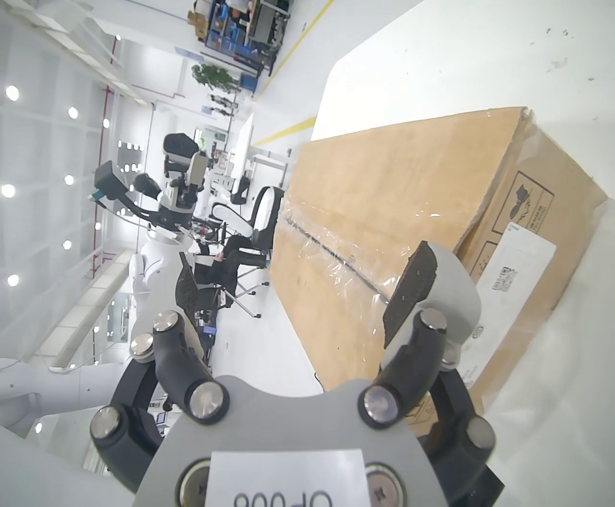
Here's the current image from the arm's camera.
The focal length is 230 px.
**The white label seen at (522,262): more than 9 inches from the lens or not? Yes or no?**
no

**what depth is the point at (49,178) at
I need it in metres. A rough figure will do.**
4.40

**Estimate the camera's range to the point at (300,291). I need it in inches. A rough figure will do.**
11

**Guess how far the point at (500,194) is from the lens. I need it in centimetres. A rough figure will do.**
11

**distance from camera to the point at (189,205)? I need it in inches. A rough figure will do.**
14

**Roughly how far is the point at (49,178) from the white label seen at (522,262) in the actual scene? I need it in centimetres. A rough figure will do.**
692

